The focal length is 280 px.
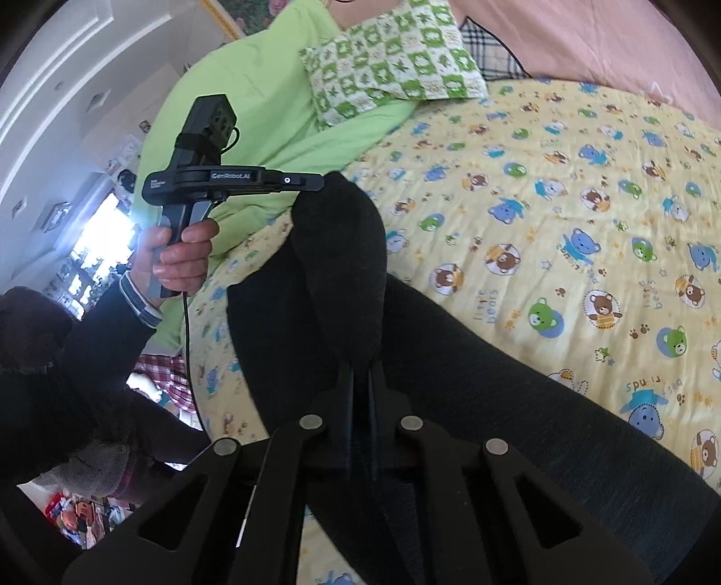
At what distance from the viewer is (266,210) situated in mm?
461

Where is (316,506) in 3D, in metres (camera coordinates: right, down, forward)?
(-0.027, 0.133, 0.139)

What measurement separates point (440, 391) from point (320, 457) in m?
0.094

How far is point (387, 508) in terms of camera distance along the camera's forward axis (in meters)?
0.118

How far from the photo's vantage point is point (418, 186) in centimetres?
30.9

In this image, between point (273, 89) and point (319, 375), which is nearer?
point (319, 375)

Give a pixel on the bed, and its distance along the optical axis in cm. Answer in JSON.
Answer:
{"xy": [563, 189], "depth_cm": 19.5}

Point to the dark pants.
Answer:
(342, 251)

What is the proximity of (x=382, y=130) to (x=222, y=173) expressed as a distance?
36.1 cm

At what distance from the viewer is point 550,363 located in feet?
0.460

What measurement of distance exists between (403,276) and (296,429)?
0.627 feet

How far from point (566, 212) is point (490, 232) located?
78 millimetres

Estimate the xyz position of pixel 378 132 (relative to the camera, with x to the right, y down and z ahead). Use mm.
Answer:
(36, -298, 437)

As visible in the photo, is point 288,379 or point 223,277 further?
point 223,277

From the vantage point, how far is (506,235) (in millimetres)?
209

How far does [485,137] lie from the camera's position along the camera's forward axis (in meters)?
0.287

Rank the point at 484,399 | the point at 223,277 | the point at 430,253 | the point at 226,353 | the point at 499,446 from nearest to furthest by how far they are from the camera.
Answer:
the point at 499,446
the point at 484,399
the point at 430,253
the point at 226,353
the point at 223,277

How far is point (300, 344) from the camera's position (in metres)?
0.225

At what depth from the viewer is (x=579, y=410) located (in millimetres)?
96
